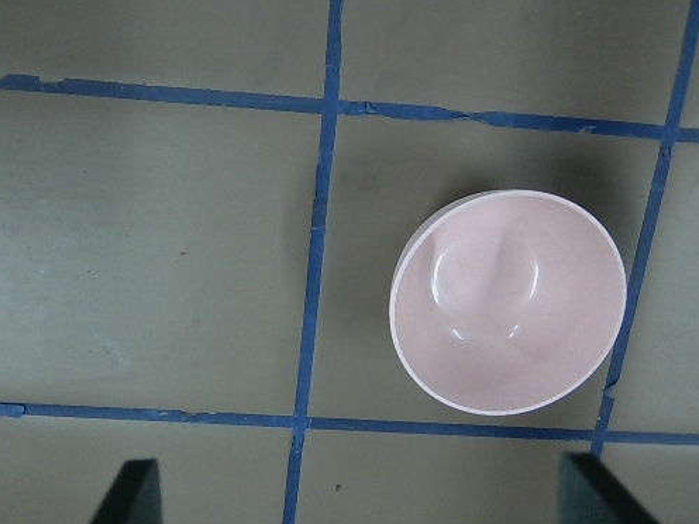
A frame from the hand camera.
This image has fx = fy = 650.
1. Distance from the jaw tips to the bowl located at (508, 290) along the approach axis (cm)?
31.0 centimetres
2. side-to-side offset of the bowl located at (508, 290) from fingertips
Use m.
0.132 metres to the right
